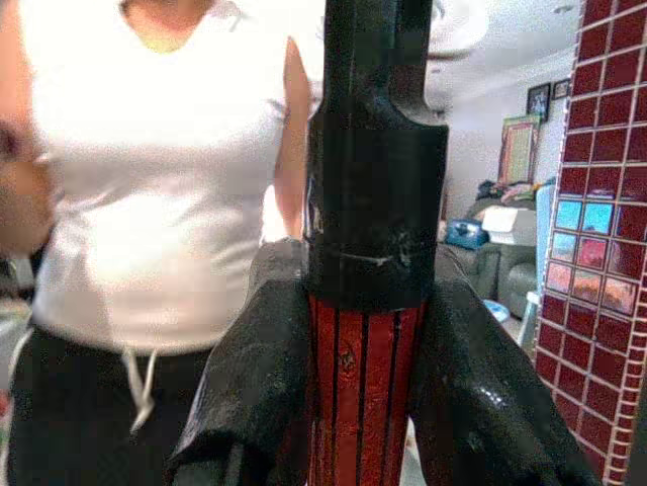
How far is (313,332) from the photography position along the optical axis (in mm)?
72

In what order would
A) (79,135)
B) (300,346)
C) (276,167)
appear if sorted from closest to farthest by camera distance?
(300,346) → (79,135) → (276,167)

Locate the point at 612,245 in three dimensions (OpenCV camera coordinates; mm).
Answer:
(383, 8, 548)

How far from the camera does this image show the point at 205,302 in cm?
54.6

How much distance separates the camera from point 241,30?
53.8 centimetres

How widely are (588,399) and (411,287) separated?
66.1 centimetres

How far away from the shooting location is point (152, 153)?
491 mm

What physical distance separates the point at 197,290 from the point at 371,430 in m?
0.496

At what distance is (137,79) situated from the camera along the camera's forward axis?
488 mm

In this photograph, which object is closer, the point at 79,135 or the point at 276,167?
the point at 79,135

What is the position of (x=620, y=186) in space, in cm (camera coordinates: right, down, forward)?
(38.5, -6.9, 53.6)

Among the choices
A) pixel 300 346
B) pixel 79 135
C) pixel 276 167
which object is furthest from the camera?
pixel 276 167

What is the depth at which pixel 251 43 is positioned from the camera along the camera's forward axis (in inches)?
21.32

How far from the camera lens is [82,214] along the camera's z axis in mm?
514

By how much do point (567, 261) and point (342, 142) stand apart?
2.190 feet

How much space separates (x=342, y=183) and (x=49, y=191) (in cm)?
58.5

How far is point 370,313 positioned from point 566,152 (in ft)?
2.196

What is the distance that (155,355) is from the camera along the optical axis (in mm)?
525

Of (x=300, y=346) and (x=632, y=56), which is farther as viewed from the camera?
(x=632, y=56)

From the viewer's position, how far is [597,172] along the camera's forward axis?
0.566 m

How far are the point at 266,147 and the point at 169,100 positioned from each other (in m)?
0.130

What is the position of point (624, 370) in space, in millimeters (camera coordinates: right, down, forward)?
(387, 171, 530)

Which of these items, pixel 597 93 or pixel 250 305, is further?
pixel 597 93
